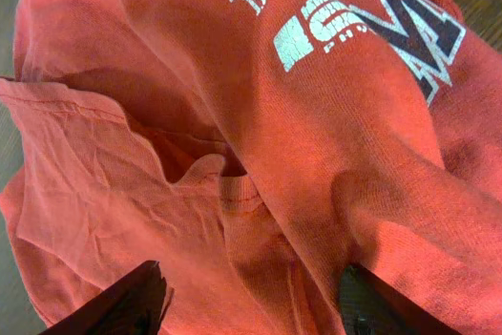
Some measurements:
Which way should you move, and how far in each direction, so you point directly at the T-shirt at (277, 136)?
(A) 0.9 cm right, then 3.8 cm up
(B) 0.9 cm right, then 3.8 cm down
(A)

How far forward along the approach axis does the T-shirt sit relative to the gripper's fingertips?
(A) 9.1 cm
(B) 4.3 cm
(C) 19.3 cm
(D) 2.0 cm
(D)

